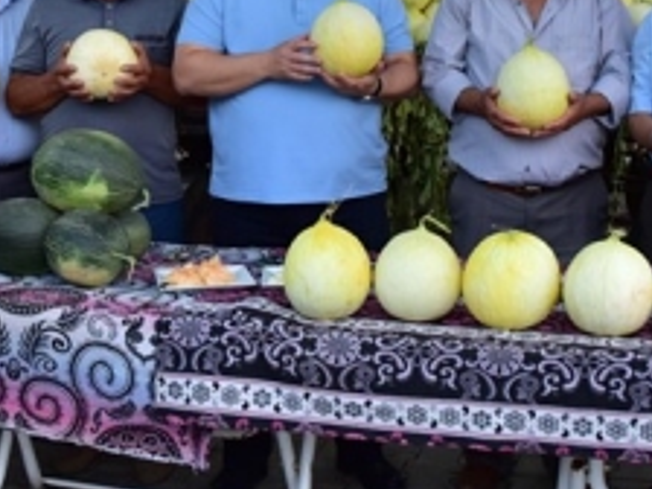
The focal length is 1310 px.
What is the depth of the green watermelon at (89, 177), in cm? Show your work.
Opposite edges: (30, 172), (145, 172)
Actual size ≈ 36.1 cm
Size in pixels = 145 - 30 = 115 px
Distance = focal length * actual size / size in pixels = 1310 * 36.1 / 115 = 411.2 cm
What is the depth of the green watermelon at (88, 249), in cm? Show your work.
Opposite edges: (43, 244), (129, 244)
Actual size ≈ 26.1 cm
Size in pixels = 129 - 43 = 86 px
Distance = focal length * actual size / size in pixels = 1310 * 26.1 / 86 = 397.6 cm
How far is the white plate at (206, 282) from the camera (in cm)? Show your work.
Opposite edges: (155, 279), (253, 276)
Actual size ≈ 30.0 cm
Size in pixels = sqrt((253 - 155)^2 + (279 - 276)^2) = 98 px
Distance = focal length * actual size / size in pixels = 1310 * 30.0 / 98 = 401.0 cm
